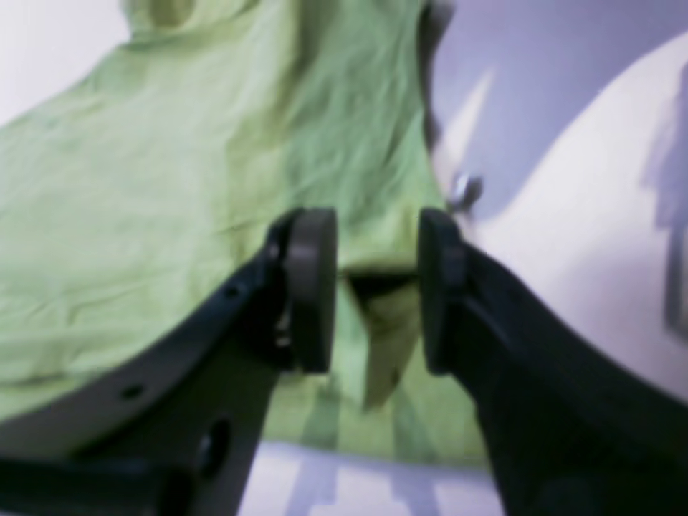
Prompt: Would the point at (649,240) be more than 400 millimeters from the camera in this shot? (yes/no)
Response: no

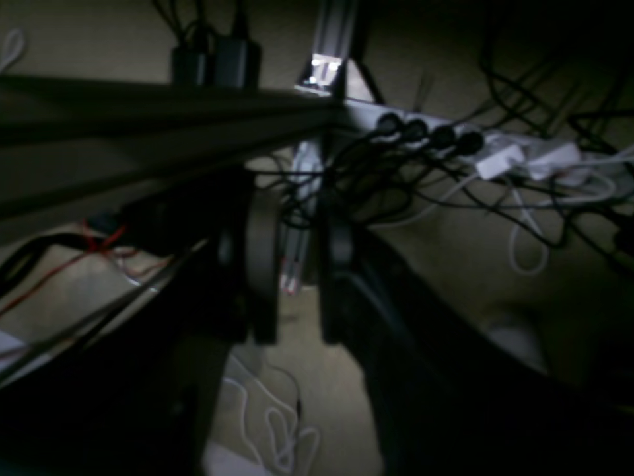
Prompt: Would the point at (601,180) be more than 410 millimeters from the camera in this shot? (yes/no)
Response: no

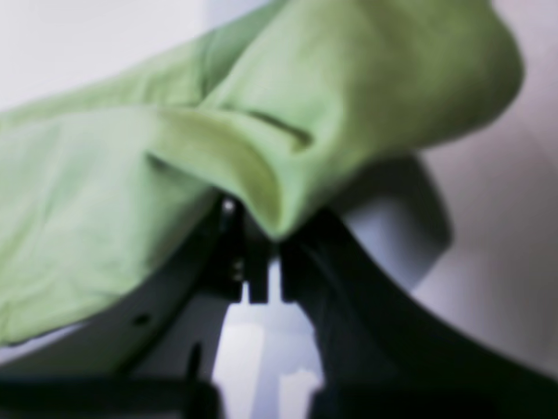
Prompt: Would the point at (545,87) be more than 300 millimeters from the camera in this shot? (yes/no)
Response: no

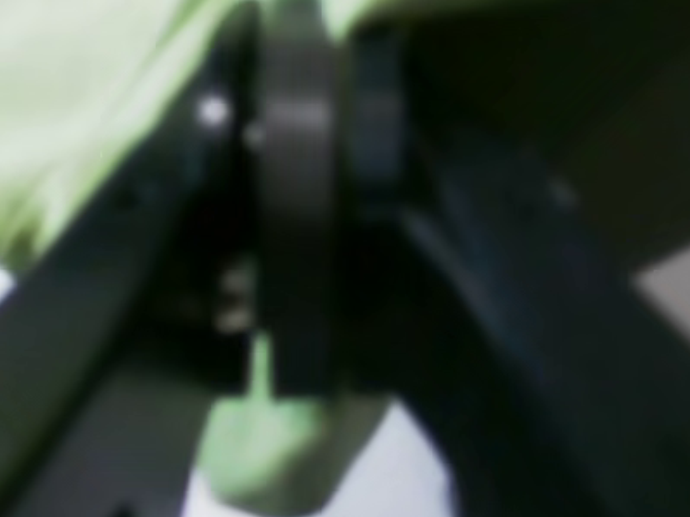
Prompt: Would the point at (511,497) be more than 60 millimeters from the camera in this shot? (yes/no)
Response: yes

